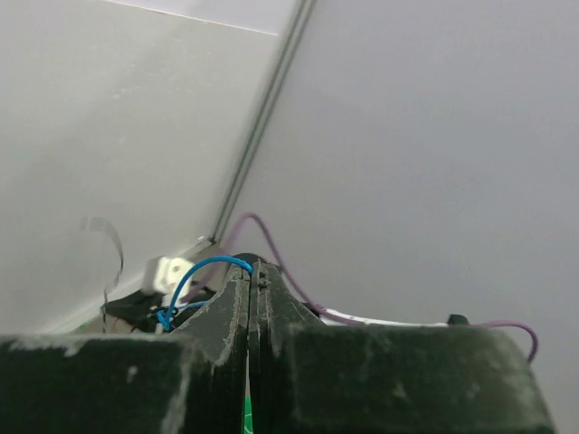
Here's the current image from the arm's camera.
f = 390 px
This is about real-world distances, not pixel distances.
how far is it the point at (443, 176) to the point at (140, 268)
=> 70.7 cm.
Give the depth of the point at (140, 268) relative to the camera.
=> 89.2 cm.
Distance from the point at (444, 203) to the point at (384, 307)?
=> 30.5 cm.
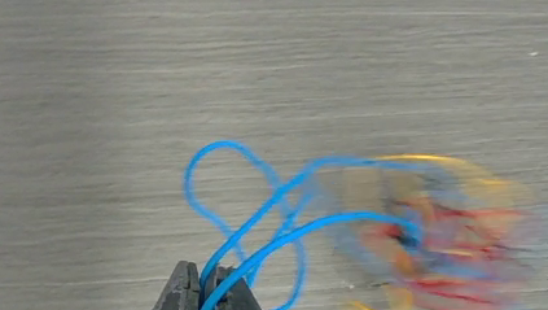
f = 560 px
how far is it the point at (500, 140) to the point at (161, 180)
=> 23.5 cm.
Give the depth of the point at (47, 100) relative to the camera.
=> 35.4 cm.
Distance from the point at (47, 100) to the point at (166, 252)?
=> 12.5 cm.
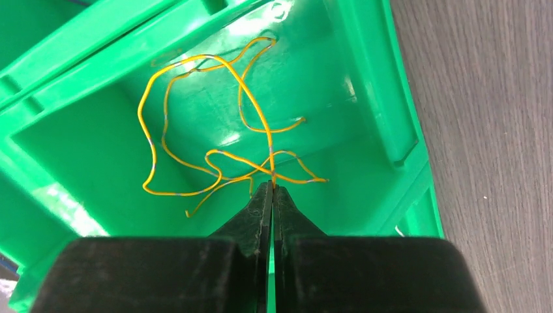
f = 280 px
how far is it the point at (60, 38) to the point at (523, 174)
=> 26.7 cm.
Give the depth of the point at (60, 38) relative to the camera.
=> 9.6 cm.
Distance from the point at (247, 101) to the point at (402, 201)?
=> 10.9 cm.
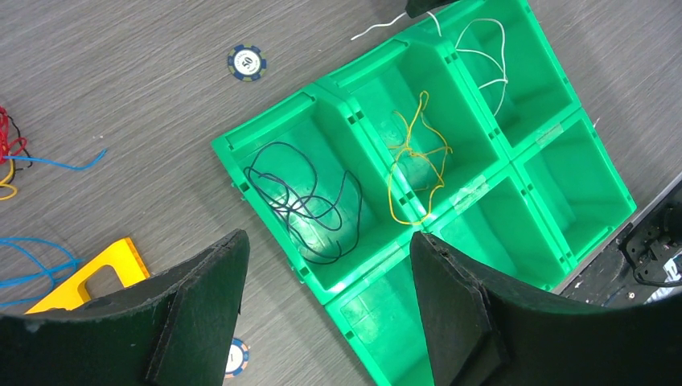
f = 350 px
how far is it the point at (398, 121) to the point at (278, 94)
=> 14.1 cm.
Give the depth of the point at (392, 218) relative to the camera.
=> 35.9 cm.
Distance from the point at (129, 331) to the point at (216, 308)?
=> 4.6 cm.
